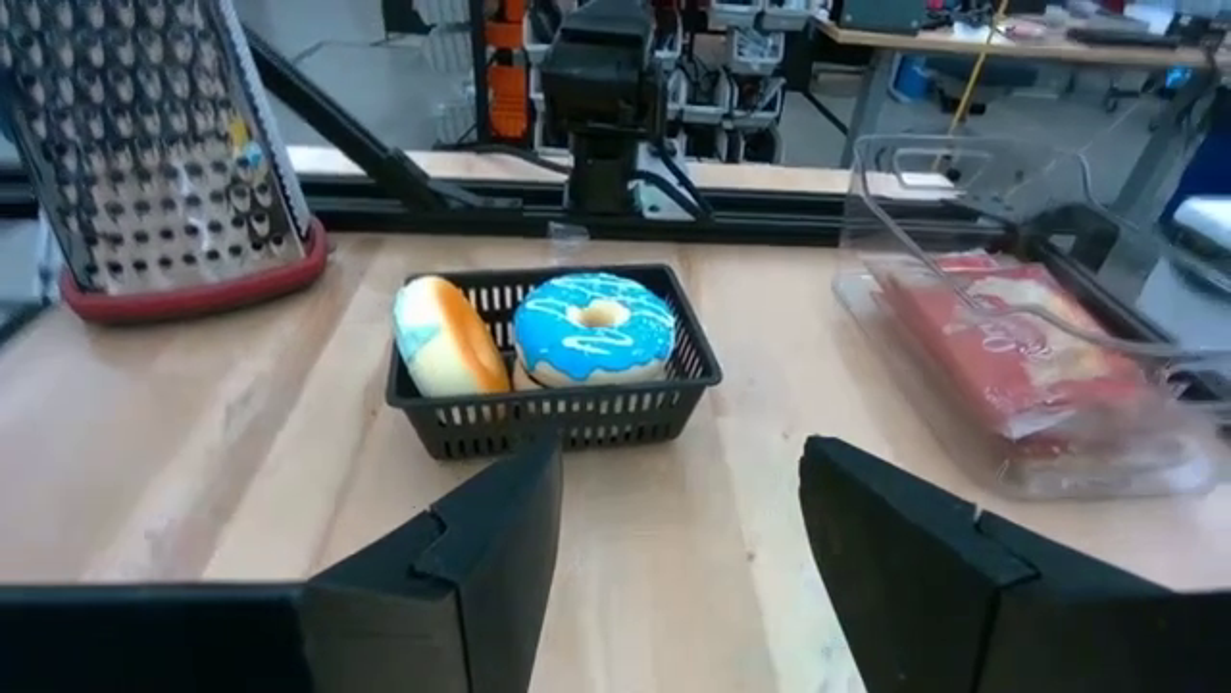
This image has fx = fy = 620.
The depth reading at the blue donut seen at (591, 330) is 12.0 inches.
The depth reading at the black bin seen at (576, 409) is 11.4 inches.
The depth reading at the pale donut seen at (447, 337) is 11.4 inches.
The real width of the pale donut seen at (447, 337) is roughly 1.7 inches.
